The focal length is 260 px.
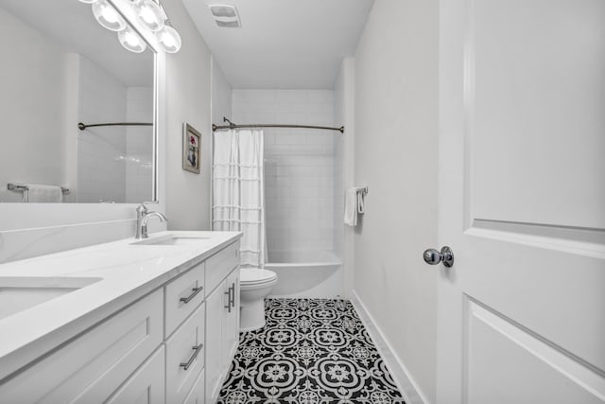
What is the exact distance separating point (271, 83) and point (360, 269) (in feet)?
7.73

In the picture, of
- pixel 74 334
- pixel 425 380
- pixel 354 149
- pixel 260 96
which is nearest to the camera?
pixel 74 334

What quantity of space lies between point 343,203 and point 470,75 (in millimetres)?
2051

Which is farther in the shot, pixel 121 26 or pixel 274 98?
pixel 274 98

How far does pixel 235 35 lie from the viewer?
2.22 metres

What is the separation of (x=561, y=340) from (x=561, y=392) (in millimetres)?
79

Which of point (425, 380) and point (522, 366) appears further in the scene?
point (425, 380)

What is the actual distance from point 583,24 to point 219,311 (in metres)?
1.41

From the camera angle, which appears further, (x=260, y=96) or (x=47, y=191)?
(x=260, y=96)

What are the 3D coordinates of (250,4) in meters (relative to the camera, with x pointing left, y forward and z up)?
(0.38, 1.87, 1.44)

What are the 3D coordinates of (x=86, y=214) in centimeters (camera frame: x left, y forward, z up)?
(91, 108, -5)

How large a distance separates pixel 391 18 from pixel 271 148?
2.05 meters

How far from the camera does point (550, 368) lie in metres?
0.41

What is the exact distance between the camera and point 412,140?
4.04 ft

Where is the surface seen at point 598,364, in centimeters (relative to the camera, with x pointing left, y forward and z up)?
(-40, 34, -22)

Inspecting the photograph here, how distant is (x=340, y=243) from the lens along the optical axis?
2744mm

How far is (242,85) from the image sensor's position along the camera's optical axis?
3158mm

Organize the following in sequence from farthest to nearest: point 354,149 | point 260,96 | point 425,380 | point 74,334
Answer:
point 260,96, point 354,149, point 425,380, point 74,334

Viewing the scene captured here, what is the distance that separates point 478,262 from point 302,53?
2.51 m

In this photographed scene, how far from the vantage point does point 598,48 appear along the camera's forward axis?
35 cm

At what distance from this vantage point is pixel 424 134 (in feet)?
3.65

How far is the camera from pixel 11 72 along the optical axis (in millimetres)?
800

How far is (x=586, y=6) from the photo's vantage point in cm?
37
